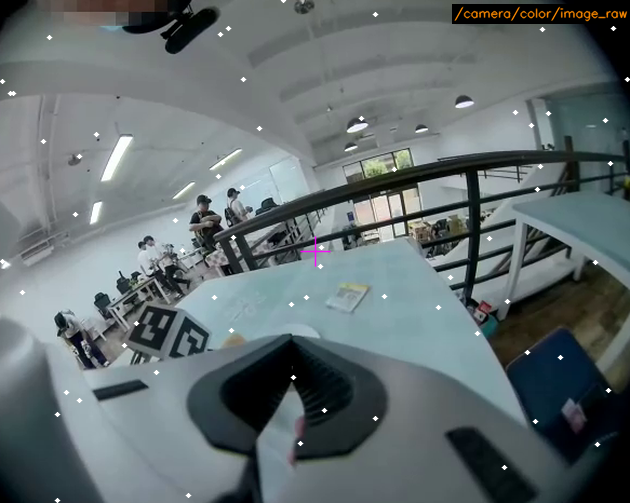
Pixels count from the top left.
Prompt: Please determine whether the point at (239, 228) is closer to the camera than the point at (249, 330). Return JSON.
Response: {"value": false}

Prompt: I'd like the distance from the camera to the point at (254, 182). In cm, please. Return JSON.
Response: {"value_cm": 449.0}

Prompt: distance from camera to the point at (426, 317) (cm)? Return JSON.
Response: {"value_cm": 28.9}

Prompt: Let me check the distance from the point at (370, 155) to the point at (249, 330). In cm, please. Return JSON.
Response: {"value_cm": 610.6}

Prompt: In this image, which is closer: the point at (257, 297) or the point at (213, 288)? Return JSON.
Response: {"value": "point at (257, 297)"}

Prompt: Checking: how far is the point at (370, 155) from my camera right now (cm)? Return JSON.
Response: {"value_cm": 502.1}

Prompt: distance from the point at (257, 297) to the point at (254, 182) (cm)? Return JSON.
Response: {"value_cm": 477.4}

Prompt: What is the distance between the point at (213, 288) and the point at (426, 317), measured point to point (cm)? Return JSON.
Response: {"value_cm": 93.5}

